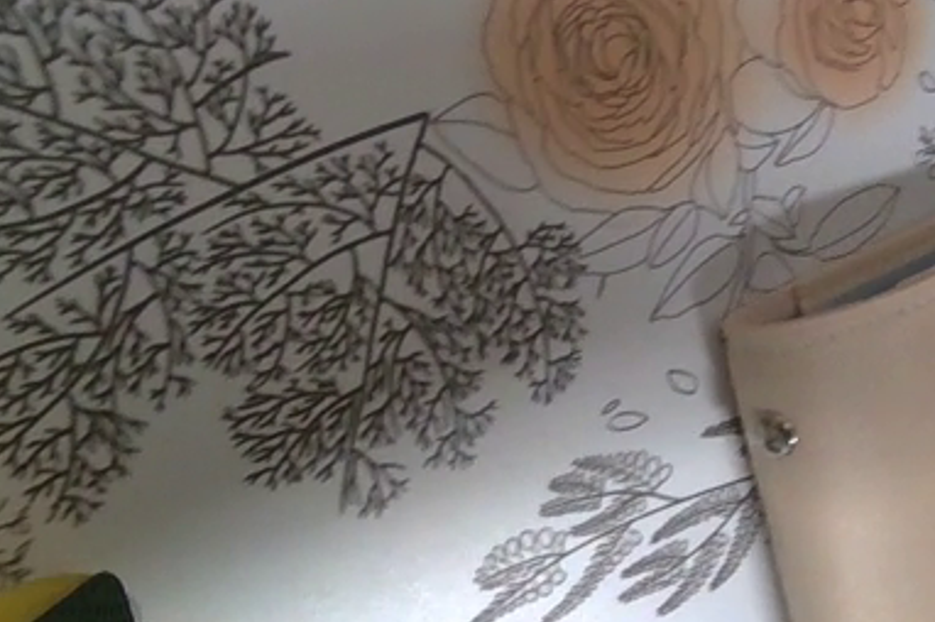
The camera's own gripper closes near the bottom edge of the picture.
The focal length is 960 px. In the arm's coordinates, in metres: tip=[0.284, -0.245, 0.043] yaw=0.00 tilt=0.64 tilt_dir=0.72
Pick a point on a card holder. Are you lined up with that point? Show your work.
Card holder: at (933, 388)
Where the gripper would land if it went straight down: (437, 535)
Error right in the image ~ 0.068 m
Error up in the image ~ 0.015 m
Image right, in the arm's axes = (cos(yaw), sin(yaw)) = (cos(0.00), sin(0.00)) = (1.000, 0.000)
Image up, in the arm's axes = (-sin(yaw), cos(yaw)) = (0.000, 1.000)
Move = error right * image right + error up * image up = 0.068 * (1.000, 0.000) + 0.015 * (0.000, 1.000) = (0.068, 0.015) m
Target = tip + move = (0.284, -0.245) + (0.068, 0.015) = (0.352, -0.230) m
Length of the move = sqrt(0.068**2 + 0.015**2) = 0.070 m
Lined up (within 0.02 m)? 0.070 >= 0.02, so no
